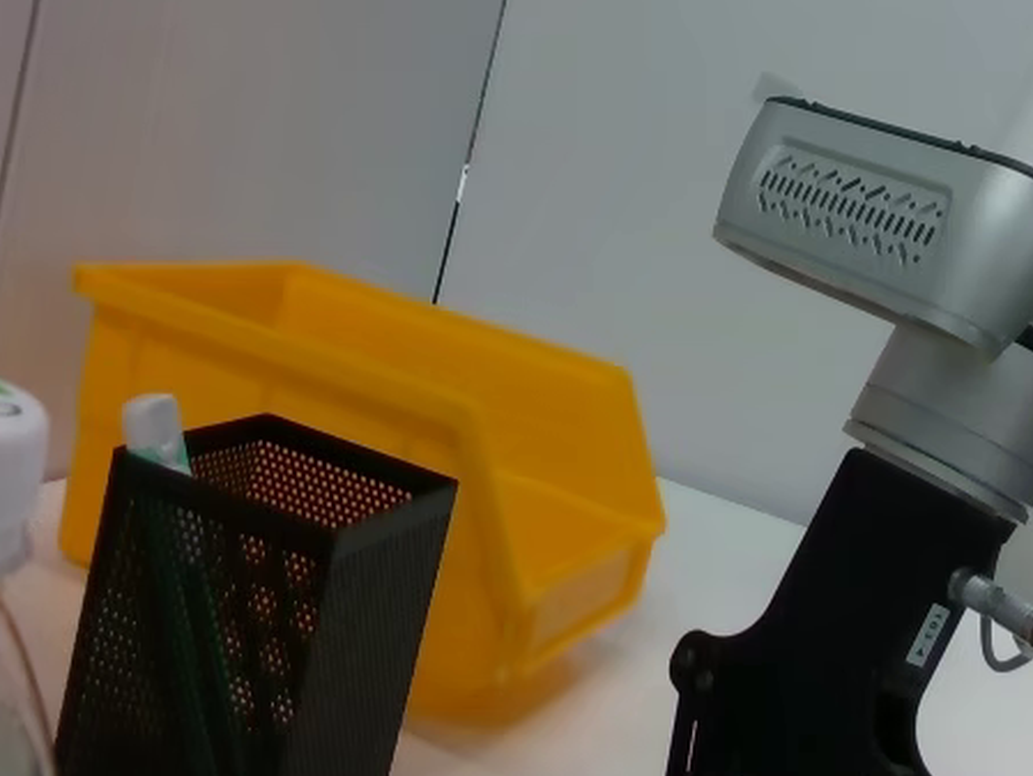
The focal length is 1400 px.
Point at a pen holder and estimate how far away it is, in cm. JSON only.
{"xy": [261, 588], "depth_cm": 36.7}
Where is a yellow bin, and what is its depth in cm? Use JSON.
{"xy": [530, 422], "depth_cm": 61.3}
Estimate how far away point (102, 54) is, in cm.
61.6
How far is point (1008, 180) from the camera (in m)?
0.384
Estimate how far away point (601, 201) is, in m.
0.936
